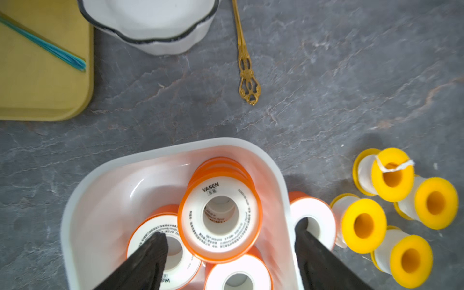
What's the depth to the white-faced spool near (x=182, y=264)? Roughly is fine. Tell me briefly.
6 inches.
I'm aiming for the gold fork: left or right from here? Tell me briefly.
Should be right.
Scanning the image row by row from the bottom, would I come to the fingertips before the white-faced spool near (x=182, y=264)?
No.
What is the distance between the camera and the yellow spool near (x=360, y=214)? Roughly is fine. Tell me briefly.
Approximately 7 inches.
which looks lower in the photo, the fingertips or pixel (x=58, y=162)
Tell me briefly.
The fingertips are lower in the photo.
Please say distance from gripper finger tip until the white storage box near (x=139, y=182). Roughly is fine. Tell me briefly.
5 inches in a straight line.
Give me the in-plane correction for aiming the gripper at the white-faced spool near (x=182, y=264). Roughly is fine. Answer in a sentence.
Shift it 2 inches to the left and 3 inches down.
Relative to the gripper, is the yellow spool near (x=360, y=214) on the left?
no
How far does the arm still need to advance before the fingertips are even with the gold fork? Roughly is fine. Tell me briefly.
5 inches.
